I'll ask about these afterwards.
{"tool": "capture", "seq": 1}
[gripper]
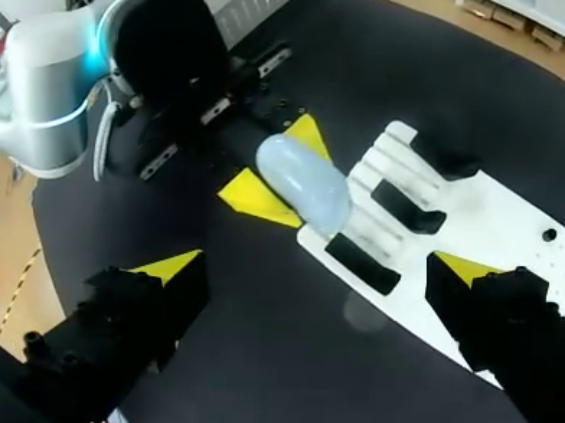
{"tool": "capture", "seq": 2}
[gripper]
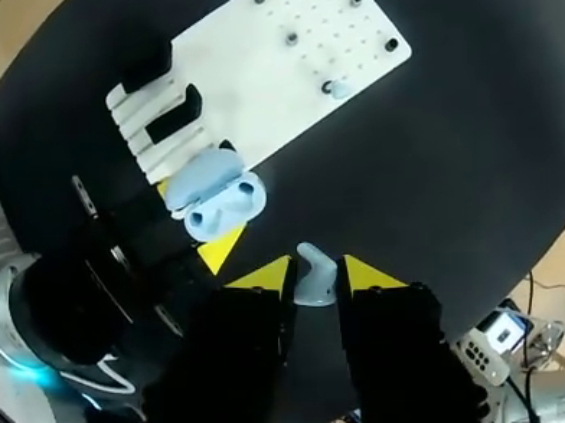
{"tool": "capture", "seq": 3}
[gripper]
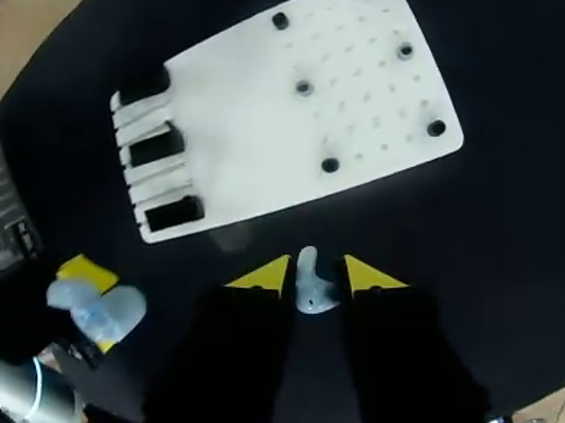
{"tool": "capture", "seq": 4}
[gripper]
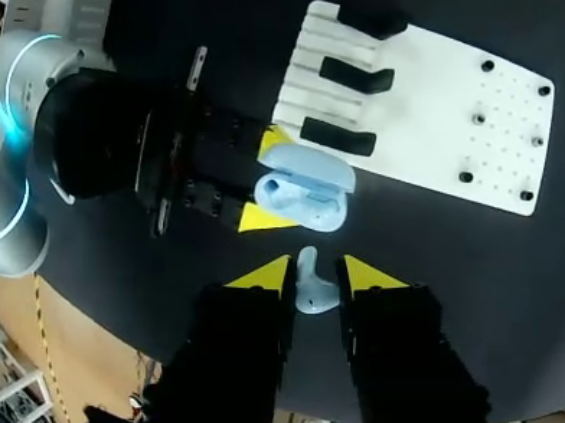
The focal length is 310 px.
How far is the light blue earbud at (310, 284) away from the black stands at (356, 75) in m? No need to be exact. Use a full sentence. The distance separating the light blue earbud at (310, 284) and the black stands at (356, 75) is roughly 0.21m.
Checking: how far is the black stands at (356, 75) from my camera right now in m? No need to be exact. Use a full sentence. The range from the camera to the black stands at (356, 75) is 0.25m.
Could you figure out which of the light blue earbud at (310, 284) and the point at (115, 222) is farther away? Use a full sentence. Of the pair the light blue earbud at (310, 284) and the point at (115, 222), the one farther out is the point at (115, 222).
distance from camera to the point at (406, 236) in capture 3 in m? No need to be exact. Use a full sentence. The z-distance from the camera to the point at (406, 236) in capture 3 is 0.22m.
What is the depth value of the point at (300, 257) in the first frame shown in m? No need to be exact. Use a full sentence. The point at (300, 257) in the first frame shown appears at a camera distance of 0.28m.
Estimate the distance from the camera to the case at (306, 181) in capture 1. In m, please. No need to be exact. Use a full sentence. The z-distance from the camera to the case at (306, 181) in capture 1 is 0.13m.
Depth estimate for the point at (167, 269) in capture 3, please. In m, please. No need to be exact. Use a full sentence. The camera is separated from the point at (167, 269) in capture 3 by 0.29m.
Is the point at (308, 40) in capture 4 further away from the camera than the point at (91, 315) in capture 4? No.
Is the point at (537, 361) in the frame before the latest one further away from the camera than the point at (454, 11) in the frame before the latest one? Yes.
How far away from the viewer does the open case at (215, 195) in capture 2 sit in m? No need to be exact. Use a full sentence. The camera is separated from the open case at (215, 195) in capture 2 by 0.16m.
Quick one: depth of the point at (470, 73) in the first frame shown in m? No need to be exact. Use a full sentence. The point at (470, 73) in the first frame shown has a depth from the camera of 0.28m.
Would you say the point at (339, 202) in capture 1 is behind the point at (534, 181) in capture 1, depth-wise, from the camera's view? No.
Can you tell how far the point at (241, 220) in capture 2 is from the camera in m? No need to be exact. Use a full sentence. The point at (241, 220) in capture 2 has a depth from the camera of 0.17m.
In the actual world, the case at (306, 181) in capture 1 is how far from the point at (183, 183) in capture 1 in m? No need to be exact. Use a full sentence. The straight-line distance between the case at (306, 181) in capture 1 and the point at (183, 183) in capture 1 is 0.26m.
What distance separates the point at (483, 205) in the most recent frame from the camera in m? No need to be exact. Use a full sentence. From where the picture was taken, the point at (483, 205) in the most recent frame is about 0.26m away.
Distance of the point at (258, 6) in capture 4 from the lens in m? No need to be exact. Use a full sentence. The camera is separated from the point at (258, 6) in capture 4 by 0.28m.
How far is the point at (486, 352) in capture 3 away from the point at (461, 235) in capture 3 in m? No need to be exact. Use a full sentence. The direct distance between the point at (486, 352) in capture 3 and the point at (461, 235) in capture 3 works out to 0.13m.
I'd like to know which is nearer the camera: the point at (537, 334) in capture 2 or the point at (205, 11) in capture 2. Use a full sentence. Between the point at (537, 334) in capture 2 and the point at (205, 11) in capture 2, the one closer to the camera is the point at (205, 11) in capture 2.
